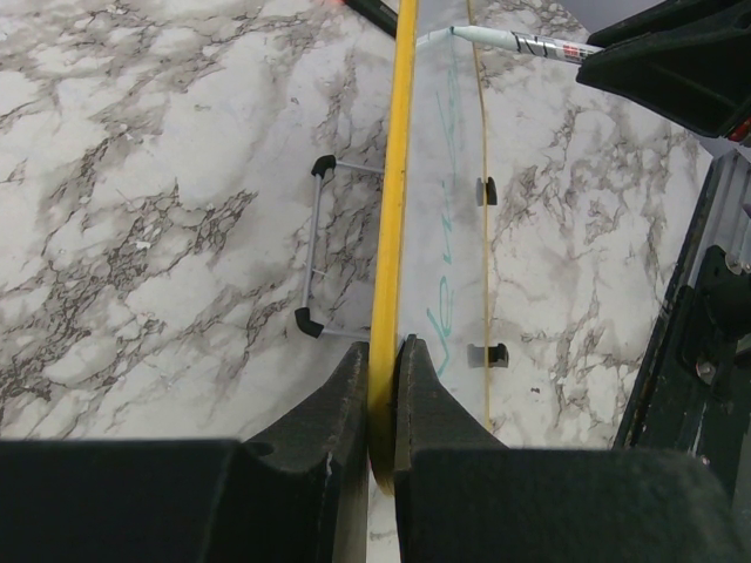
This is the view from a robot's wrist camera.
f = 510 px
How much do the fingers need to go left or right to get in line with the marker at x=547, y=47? Looks like 0.082 m to the right.
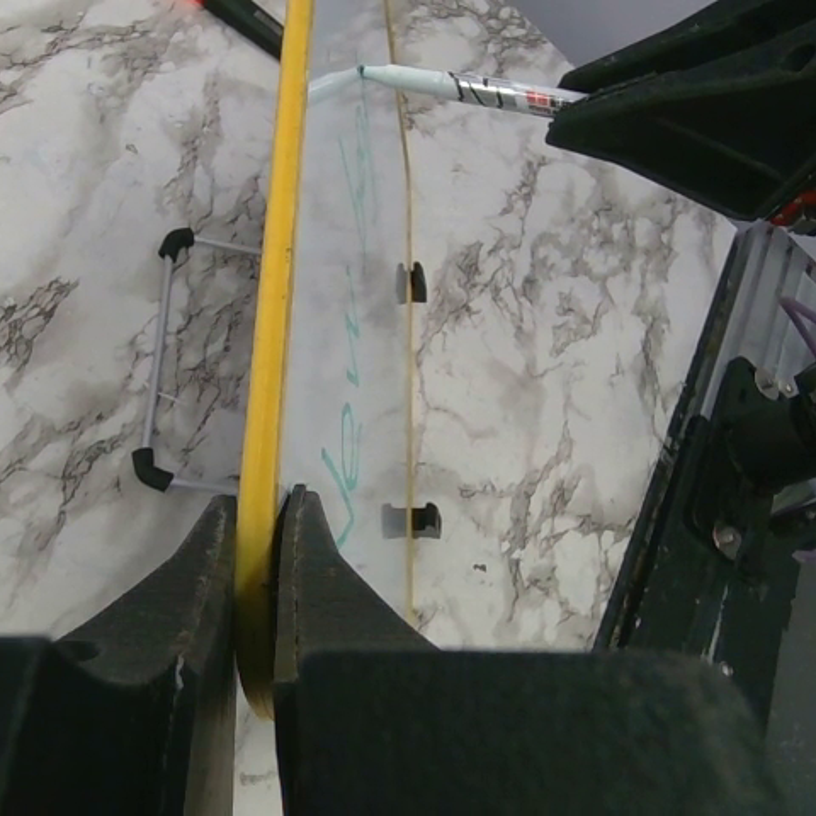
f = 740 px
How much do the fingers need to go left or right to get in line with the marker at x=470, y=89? Looks like 0.071 m to the right.
